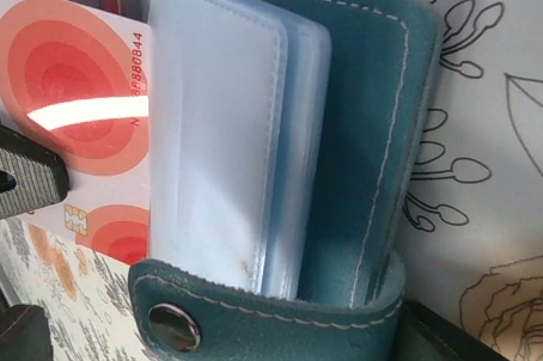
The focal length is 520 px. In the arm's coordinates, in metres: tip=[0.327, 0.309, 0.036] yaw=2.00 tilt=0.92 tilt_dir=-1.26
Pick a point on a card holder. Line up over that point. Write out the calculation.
Card holder: pixel (296, 352)
Where the gripper would land: (268, 306)
Error right in the picture ~ 0.021 m
Error up in the picture ~ 0.011 m (measured parallel to the ground, though from here the point appears below the landing spot)
Picture right, in the arm's axes = (cos(yaw), sin(yaw)) = (cos(2.00), sin(2.00)) = (-0.416, 0.909)
Picture up, in the arm's axes = (-sin(yaw), cos(yaw)) = (-0.909, -0.416)
Move = error right * picture right + error up * picture up = 0.021 * (-0.416, 0.909) + 0.011 * (-0.909, -0.416) = (-0.019, 0.015) m
Goal = tip + move = (0.327, 0.309) + (-0.019, 0.015) = (0.308, 0.324) m
Distance to move = sqrt((-0.019)**2 + 0.015**2) = 0.024 m
Lined up before moving (within 0.02 m)? 0.024 >= 0.02, so no
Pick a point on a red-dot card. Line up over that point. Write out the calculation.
Red-dot card: pixel (69, 50)
Where the gripper would land: (268, 306)
Error right in the picture ~ -0.071 m
Error up in the picture ~ 0.044 m
Picture right, in the arm's axes = (cos(yaw), sin(yaw)) = (cos(2.00), sin(2.00)) = (-0.416, 0.909)
Picture up, in the arm's axes = (-sin(yaw), cos(yaw)) = (-0.909, -0.416)
Move = error right * picture right + error up * picture up = -0.071 * (-0.416, 0.909) + 0.044 * (-0.909, -0.416) = (-0.010, -0.083) m
Goal = tip + move = (0.327, 0.309) + (-0.010, -0.083) = (0.317, 0.226) m
Distance to move = sqrt((-0.010)**2 + (-0.083)**2) = 0.084 m
Lined up before moving (within 0.02 m)? 0.084 >= 0.02, so no
